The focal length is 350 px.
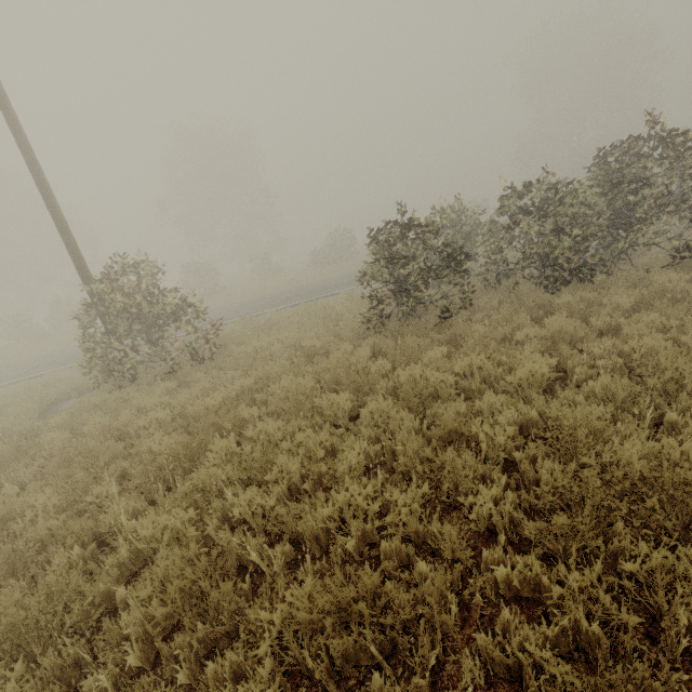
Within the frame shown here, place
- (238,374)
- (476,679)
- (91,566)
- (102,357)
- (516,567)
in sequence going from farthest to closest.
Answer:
(102,357), (238,374), (91,566), (516,567), (476,679)

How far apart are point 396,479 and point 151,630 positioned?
2.72m

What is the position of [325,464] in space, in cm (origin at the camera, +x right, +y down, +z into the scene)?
(-25, 151, 441)

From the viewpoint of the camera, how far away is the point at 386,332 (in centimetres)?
888

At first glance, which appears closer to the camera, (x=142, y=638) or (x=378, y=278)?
(x=142, y=638)

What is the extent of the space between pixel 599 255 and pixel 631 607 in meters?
9.98

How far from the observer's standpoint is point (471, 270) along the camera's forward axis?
12.8 meters

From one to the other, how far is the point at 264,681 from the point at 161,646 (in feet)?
3.12

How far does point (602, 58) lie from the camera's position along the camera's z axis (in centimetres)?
3428

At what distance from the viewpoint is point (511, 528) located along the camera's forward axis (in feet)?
10.3

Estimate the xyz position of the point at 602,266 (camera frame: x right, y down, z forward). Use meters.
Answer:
(7.00, -2.17, 9.43)

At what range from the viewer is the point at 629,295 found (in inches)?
282

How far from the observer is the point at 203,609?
3012 millimetres

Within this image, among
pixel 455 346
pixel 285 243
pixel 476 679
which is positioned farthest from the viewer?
pixel 285 243

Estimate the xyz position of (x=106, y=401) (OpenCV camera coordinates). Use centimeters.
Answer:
(-593, 138, 857)

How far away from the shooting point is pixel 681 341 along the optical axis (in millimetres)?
5113

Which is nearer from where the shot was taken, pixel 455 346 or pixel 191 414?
pixel 191 414

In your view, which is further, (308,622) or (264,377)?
(264,377)

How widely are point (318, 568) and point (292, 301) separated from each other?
14.9m

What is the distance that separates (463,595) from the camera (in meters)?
2.81
